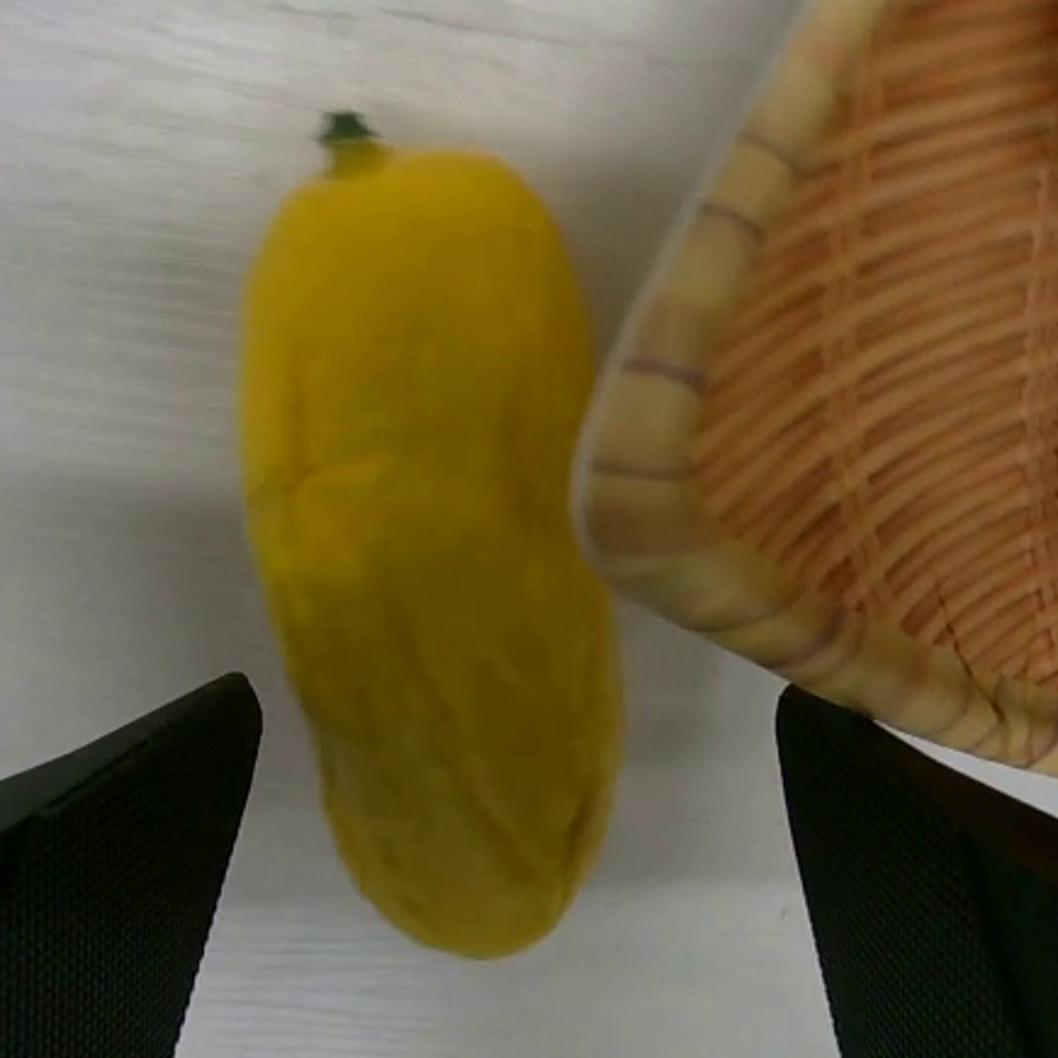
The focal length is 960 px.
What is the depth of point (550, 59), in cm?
12.2
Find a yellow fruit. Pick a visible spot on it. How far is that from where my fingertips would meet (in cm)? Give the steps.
Where the fingertips would meet: pixel (514, 699), depth ≈ 14.9 cm
Yellow fruit: pixel (417, 358), depth ≈ 10.3 cm
Forward = object depth - fingertip depth = 10.3 - 14.9 = -4.6 cm
Right of the fingertips ≈ -0.9 cm
Down from the fingertips ≈ -4.2 cm
Total distance = √(forward² + right² + down²) = √((-4.6)² + (-0.9)² + (-4.2)²) = 6.3 cm
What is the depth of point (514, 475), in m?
0.109
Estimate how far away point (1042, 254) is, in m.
0.125
